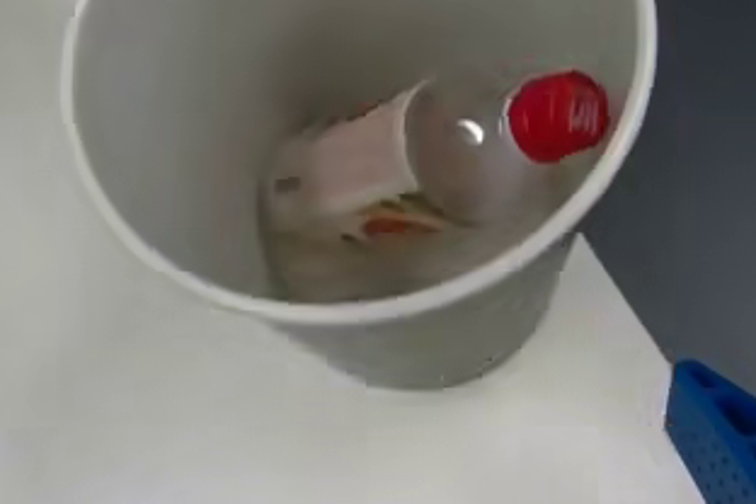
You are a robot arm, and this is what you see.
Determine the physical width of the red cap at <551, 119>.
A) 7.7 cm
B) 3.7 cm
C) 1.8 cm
B
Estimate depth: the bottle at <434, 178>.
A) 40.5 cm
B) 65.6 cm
A
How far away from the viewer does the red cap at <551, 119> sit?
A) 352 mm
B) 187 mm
A
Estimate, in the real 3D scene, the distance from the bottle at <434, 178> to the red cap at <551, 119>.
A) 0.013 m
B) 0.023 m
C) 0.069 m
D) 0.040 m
C
